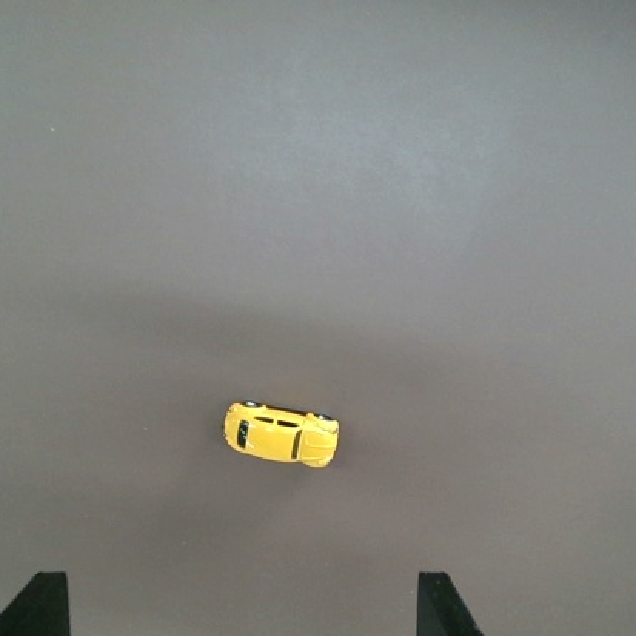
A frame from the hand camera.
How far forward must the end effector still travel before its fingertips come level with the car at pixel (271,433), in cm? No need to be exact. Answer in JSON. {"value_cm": 37}
